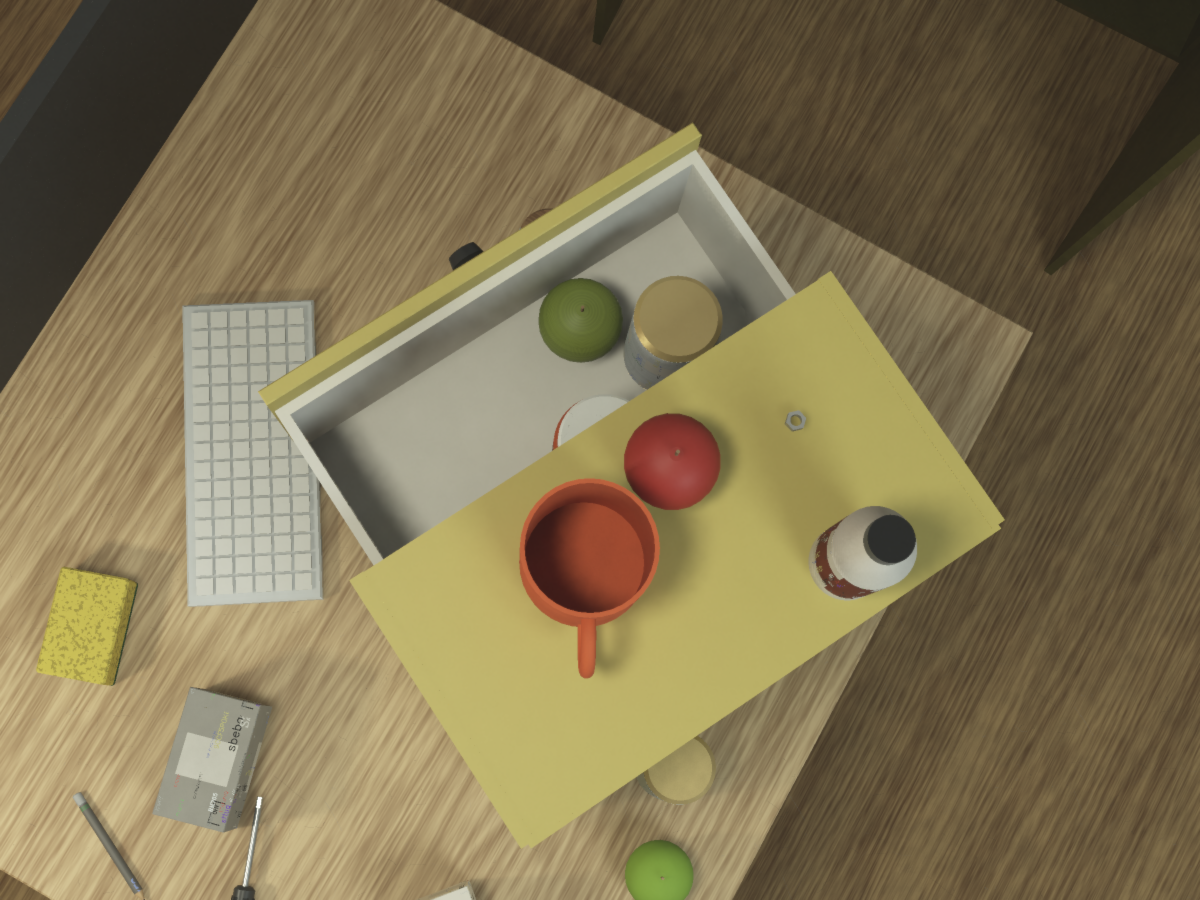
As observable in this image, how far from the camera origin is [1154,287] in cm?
261.5

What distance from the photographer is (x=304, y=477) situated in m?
1.62

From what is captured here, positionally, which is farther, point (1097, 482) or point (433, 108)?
point (1097, 482)

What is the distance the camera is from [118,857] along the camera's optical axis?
1561 mm

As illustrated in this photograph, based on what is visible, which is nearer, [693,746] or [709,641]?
[709,641]

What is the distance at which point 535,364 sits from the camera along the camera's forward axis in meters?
1.33

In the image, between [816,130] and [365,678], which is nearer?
[365,678]

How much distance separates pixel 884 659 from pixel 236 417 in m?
1.22

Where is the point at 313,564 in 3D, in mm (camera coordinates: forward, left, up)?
(1612, 280, -112)

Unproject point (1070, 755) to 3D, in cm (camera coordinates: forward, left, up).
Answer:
(248.1, -70.8, -46.0)

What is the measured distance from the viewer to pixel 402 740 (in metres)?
1.60

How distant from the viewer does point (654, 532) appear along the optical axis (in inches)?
41.51

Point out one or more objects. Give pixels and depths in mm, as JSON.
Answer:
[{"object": "can", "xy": [670, 328], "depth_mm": 1212}, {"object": "keyboard", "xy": [247, 458], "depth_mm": 1626}]

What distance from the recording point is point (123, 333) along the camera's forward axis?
1.66 meters

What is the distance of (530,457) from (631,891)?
47.8 centimetres

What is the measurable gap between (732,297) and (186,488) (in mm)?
604

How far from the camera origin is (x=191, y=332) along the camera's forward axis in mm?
1645

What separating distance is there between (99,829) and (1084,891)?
1514 mm
